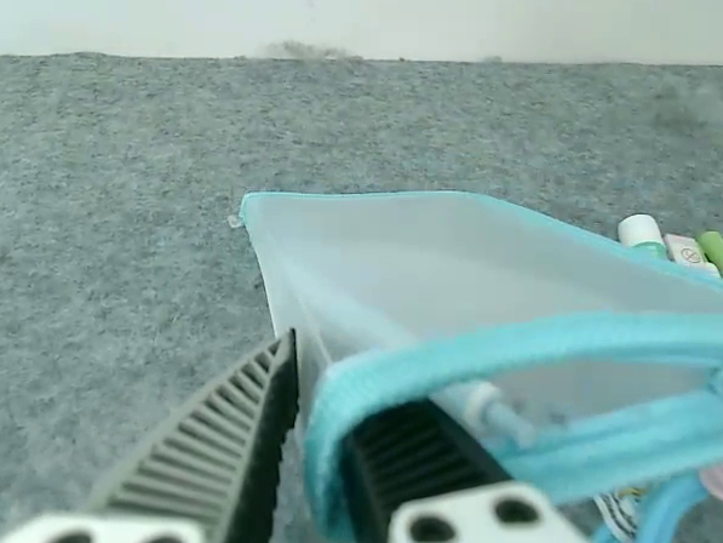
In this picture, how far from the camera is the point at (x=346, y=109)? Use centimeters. Approximately 40.9 centimeters.
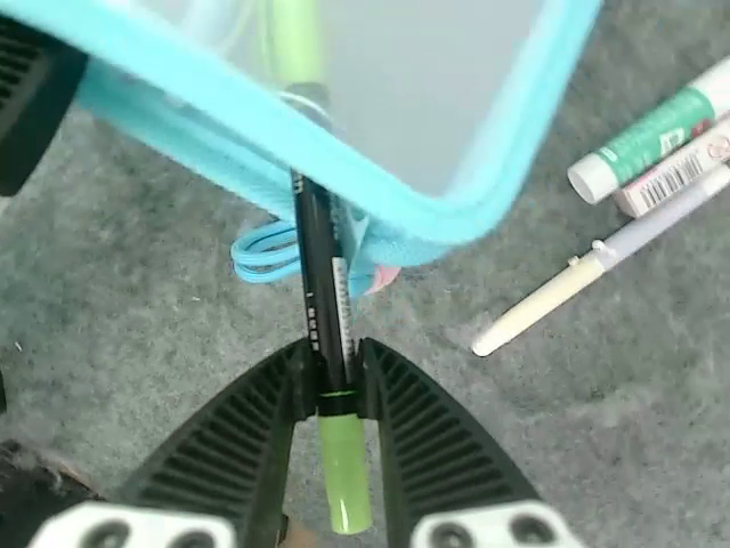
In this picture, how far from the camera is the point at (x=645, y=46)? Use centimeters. Approximately 23.2 centimeters.
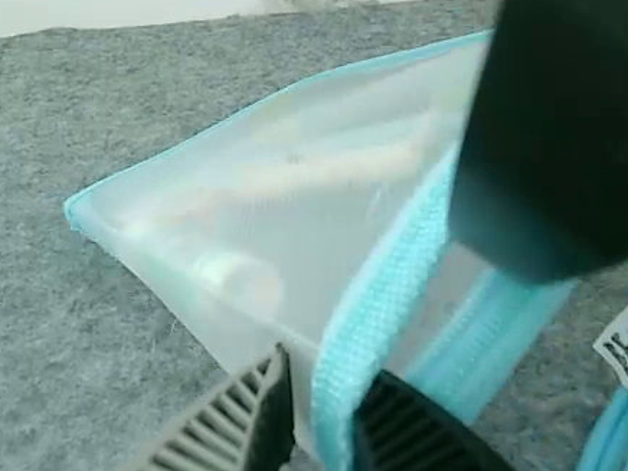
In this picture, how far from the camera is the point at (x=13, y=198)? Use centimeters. Approximately 32.0 centimeters.
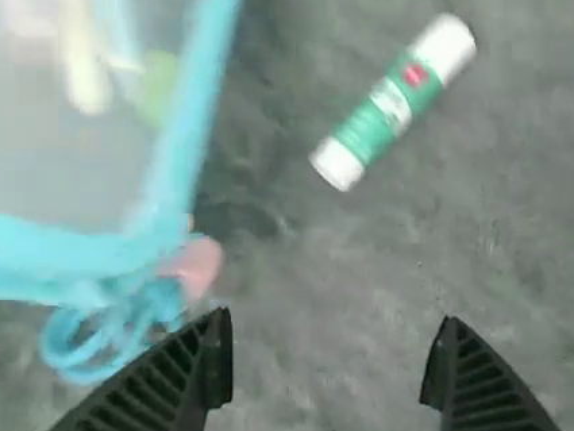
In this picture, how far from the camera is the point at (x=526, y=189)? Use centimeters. Approximately 27.2 centimeters.
